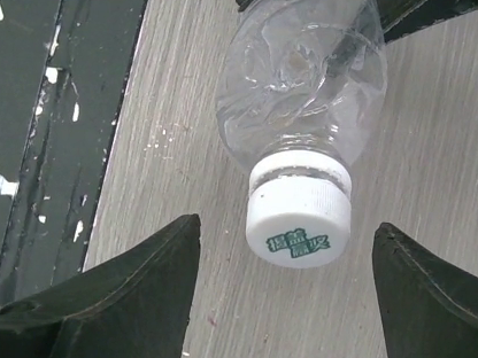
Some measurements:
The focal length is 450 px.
<question>With a tolerance of 15 mm, is the gripper pointed at the bottle near x=305, y=78? Reply YES or NO.</question>
<answer>NO</answer>
<question>The bottle near x=305, y=78 is how far from the camera?</question>
<answer>roughly 150 mm</answer>
<question>What's the z-distance of the white cap near x=299, y=215 from the camera?</question>
<answer>roughly 119 mm</answer>
<question>How far must I translate sideways so my jaws align with the white cap near x=299, y=215?</question>
<answer>right by 5 mm</answer>
